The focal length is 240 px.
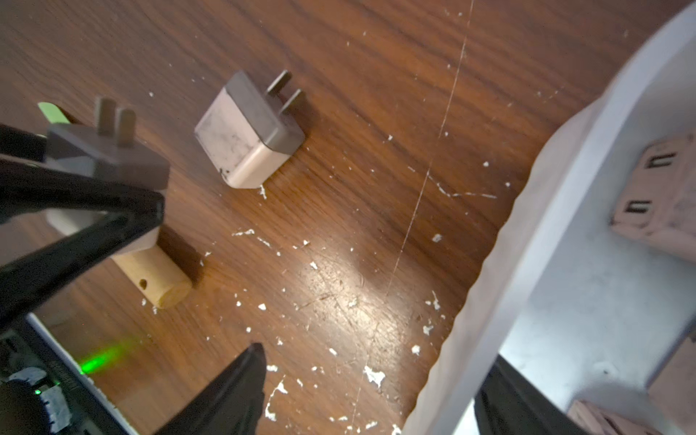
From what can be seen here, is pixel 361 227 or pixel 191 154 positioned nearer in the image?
pixel 361 227

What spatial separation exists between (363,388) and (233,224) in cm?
12.7

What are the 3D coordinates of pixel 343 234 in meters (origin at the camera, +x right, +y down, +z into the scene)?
(-0.006, 0.009, 0.143)

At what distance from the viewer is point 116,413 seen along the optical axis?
207 mm

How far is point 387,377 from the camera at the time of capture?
0.143m

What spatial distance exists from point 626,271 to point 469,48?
0.120 m

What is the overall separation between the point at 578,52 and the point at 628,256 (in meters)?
0.088

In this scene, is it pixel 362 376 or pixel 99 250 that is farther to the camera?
pixel 362 376

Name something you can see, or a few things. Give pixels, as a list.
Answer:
- white tub (546, 211)

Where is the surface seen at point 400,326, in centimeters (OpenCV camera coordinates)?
(2.7, 5.7, 13.9)

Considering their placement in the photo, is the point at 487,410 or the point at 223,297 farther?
the point at 223,297

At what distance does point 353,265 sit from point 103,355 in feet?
0.768

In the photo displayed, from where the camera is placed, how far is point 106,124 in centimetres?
10.6

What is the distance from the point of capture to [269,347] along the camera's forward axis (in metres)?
0.163

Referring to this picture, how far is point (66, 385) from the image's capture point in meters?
0.218

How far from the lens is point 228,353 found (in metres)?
0.172

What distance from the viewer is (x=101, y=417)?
209mm

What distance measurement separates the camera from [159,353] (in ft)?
0.618
